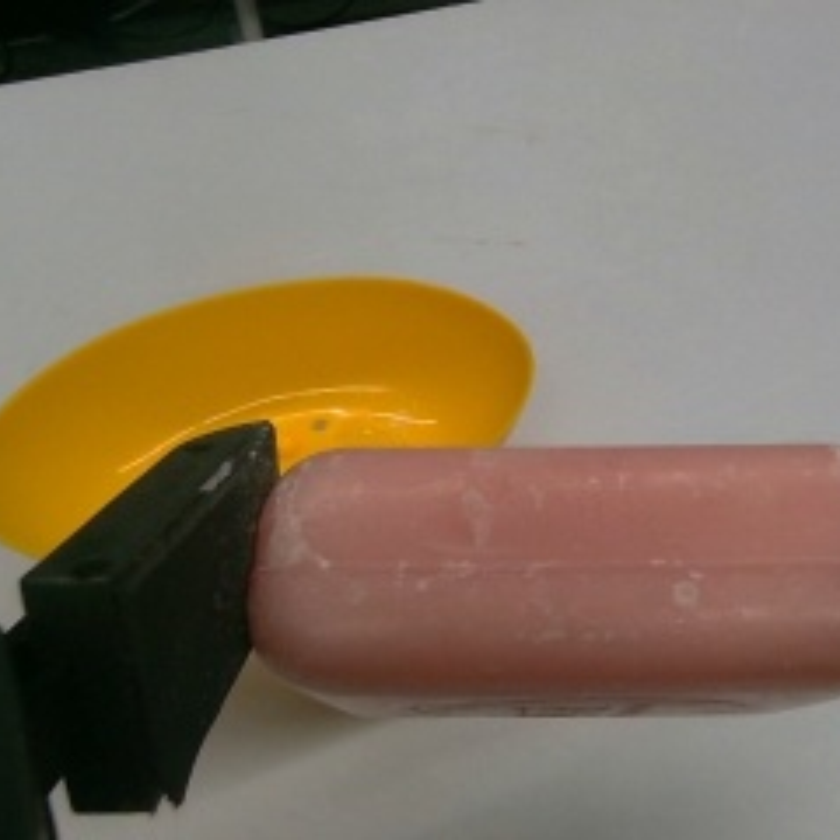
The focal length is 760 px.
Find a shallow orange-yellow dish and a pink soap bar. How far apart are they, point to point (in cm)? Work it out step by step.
Shallow orange-yellow dish: at (365, 358), depth: about 21.0 cm
Pink soap bar: at (670, 579), depth: about 7.8 cm
Difference across the image: about 6.5 cm
Depth difference = 21.0 - 7.8 = 13.2 cm
Straight-line distance = sqrt(difference across the image^2 + depth difference^2) = sqrt(6.5^2 + 13.2^2) = 14.7 cm
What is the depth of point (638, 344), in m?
0.265
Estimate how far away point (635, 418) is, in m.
0.246
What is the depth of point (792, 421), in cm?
24.9
